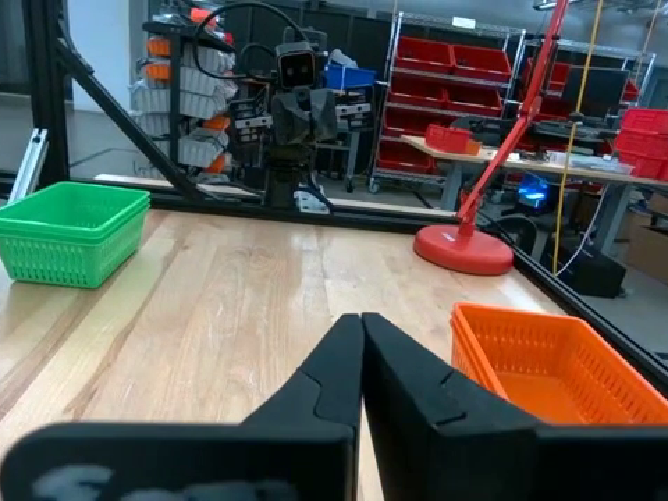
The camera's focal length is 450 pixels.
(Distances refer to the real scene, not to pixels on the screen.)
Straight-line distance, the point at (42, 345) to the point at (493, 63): 4.308 metres.
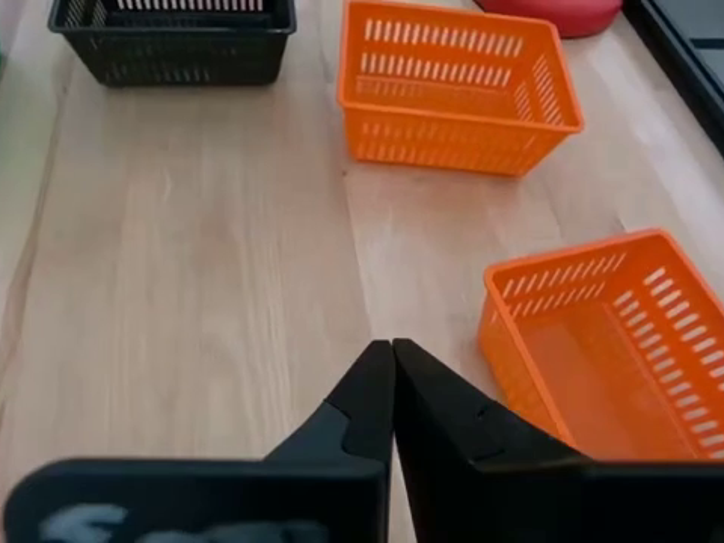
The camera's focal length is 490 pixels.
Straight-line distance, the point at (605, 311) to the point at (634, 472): 0.287 metres.
